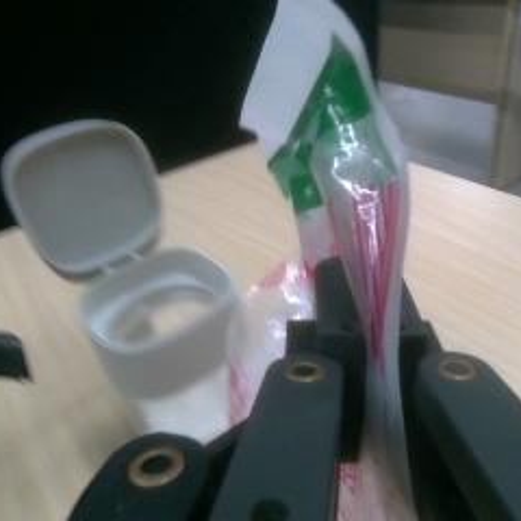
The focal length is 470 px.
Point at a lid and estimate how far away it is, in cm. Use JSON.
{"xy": [79, 183], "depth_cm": 24.9}
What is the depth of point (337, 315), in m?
0.083
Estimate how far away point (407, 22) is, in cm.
178.2
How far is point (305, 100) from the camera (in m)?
0.103
